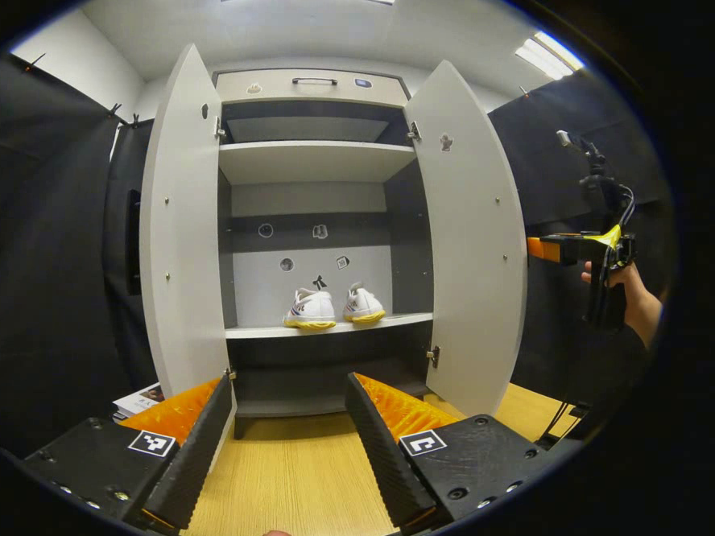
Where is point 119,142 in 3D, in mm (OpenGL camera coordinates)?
(-913, 600, -575)

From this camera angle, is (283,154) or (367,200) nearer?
(283,154)

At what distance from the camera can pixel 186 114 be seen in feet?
0.790

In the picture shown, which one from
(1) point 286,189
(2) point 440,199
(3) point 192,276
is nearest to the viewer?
(3) point 192,276

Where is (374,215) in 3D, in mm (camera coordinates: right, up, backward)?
(60, 189, -808)

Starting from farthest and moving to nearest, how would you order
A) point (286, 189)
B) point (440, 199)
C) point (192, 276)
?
point (286, 189), point (440, 199), point (192, 276)

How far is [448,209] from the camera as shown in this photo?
0.504m

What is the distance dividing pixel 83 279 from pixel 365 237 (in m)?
0.982

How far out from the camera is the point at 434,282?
597mm

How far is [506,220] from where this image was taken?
359mm

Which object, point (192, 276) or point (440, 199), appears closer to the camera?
point (192, 276)

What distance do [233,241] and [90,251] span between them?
0.562 m

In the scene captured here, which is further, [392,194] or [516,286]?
[392,194]

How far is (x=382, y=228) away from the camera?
0.815m

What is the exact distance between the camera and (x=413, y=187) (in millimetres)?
627

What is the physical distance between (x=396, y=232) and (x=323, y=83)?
523 millimetres

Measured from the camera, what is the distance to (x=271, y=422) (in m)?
0.643

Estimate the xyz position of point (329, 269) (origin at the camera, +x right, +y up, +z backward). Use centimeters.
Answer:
(-8.3, -0.4, -77.3)

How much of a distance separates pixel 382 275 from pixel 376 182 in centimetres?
34.0

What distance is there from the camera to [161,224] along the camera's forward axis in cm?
21.2

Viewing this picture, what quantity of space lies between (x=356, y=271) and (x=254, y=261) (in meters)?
0.313

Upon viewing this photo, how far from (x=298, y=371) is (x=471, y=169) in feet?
2.599

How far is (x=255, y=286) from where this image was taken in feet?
2.337
